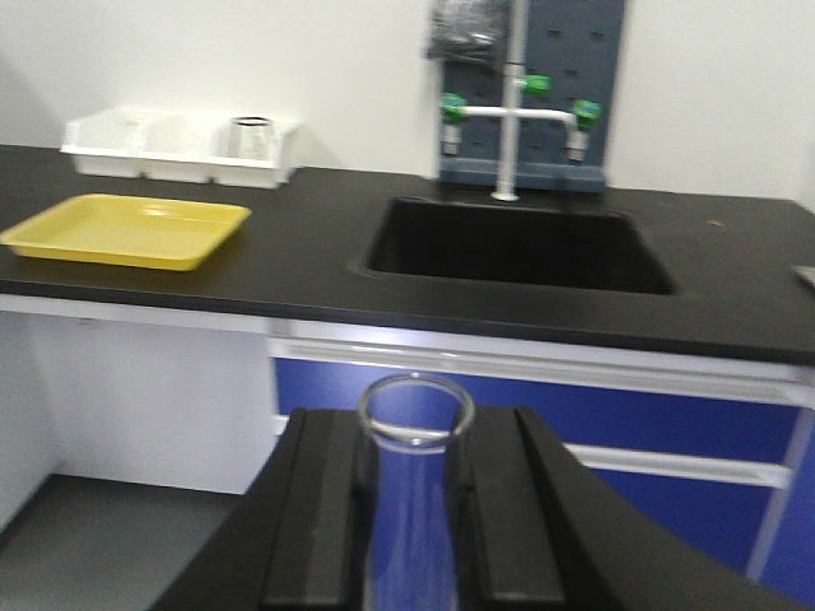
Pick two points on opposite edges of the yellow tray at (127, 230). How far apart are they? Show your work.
Physical span ≈ 34.7 cm
Edge pixels: (22, 221), (223, 239)
Span in pixels = √((223 - 22)² + (239 - 221)²) = 202 px
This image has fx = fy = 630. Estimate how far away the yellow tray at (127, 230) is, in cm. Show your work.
Distance from the camera = focal length × physical span / span in pixels = 630 × 34.7 / 202 = 108.2 cm
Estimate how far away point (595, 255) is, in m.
1.39
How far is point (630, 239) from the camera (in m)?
1.27
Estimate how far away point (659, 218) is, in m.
1.35
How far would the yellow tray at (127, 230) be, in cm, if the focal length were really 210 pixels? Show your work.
Distance from the camera = focal length × physical span / span in pixels = 210 × 34.7 / 202 = 36.1 cm
